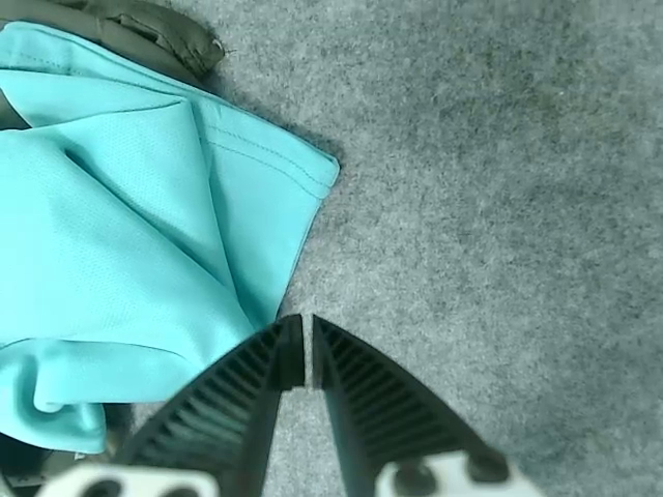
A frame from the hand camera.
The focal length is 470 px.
Find the distance between the point at (251, 293) and the camera.
7.6 inches.
Could you estimate how far the dark shirt near (155, 32) is from the camera?
6.5 inches.
camera to the point at (405, 192) distance pls
7.2 inches.
What distance separates the point at (381, 182) from the camera?
7.2 inches.
What distance separates the point at (485, 262) from the camera?
7.3 inches.
From where this photo was taken, how far away is the point at (489, 335)?
7.6 inches.
